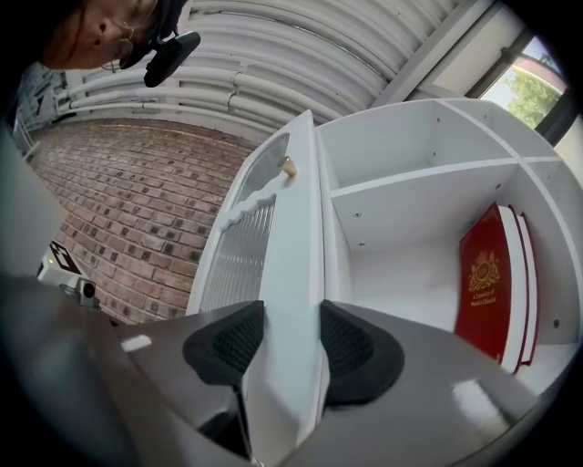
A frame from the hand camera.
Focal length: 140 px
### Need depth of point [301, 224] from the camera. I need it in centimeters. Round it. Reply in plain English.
In camera coordinates, point [301, 224] has a depth of 12cm.

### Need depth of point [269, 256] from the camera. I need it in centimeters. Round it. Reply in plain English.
In camera coordinates, point [269, 256] has a depth of 13cm.

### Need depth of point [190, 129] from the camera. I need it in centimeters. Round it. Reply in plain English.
In camera coordinates, point [190, 129] has a depth of 80cm.

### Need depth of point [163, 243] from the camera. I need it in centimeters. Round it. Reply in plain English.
In camera coordinates, point [163, 243] has a depth of 45cm.

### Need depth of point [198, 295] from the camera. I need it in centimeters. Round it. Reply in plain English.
In camera coordinates, point [198, 295] has a depth of 19cm.

